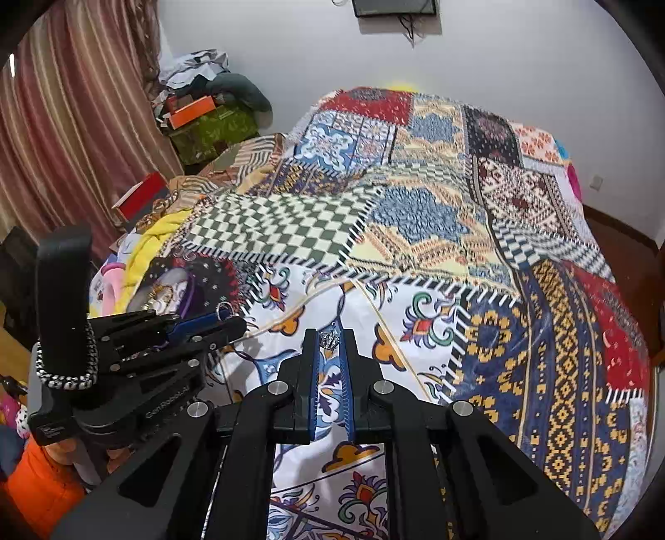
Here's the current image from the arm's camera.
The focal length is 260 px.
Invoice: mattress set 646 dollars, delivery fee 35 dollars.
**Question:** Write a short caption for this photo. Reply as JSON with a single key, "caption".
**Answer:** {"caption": "A black gripper reaches toward a bed covered with a colorful patchwork-patterned bedspread."}

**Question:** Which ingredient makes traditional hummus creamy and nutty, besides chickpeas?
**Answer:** Tahini (sesame paste)

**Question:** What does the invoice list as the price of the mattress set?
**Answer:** The invoice lists the mattress set at 646 dollars.

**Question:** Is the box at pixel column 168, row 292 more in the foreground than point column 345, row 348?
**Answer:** no

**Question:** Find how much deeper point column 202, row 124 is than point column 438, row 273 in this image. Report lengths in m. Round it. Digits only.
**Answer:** 0.98

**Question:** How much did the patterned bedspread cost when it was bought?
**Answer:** The photo can't show what the bedspread cost, so I can't tell.

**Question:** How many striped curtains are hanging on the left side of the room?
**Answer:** One

